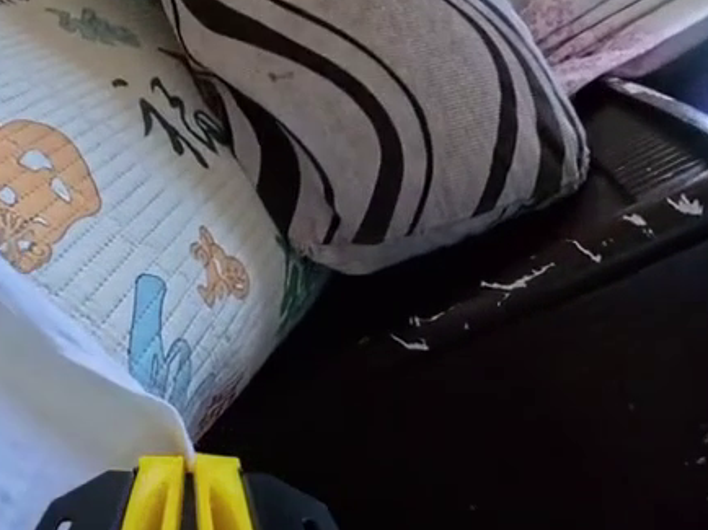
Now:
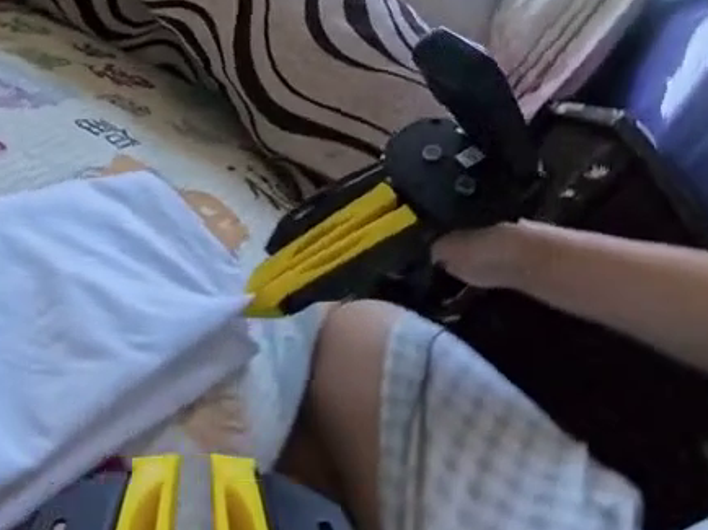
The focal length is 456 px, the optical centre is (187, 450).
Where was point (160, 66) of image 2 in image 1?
out of view
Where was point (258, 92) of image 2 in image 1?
out of view
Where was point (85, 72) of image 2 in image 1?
out of view
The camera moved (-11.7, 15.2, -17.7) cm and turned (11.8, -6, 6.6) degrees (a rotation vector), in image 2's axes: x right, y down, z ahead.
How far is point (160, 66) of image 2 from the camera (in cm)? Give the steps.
Match in image 1: out of view, so can't triangulate
Depth by eye ≈ 75.3 cm
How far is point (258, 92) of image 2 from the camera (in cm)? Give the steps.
Match in image 1: out of view, so can't triangulate
Depth by eye ≈ 52.5 cm
